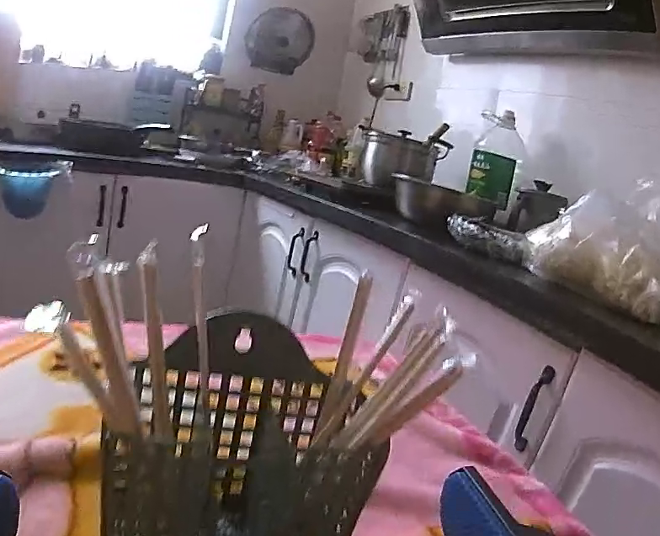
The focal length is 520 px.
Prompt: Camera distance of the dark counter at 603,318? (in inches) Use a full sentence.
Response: The dark counter at 603,318 appears at a camera distance of 23.2 in.

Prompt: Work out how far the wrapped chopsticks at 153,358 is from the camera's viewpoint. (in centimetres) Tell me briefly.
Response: The wrapped chopsticks at 153,358 sits 31.0 cm from the camera.

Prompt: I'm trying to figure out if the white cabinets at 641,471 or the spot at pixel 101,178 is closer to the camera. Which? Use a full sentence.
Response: Of the two, the white cabinets at 641,471 and the spot at pixel 101,178, the one nearest the camera is the white cabinets at 641,471.

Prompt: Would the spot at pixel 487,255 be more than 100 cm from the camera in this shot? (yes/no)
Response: no

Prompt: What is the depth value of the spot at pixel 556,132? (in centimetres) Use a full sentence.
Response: The camera sees the spot at pixel 556,132 at a depth of 128.6 cm.

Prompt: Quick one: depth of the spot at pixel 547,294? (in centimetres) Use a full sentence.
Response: The estimated depth of the spot at pixel 547,294 from the camera is 65.9 cm.

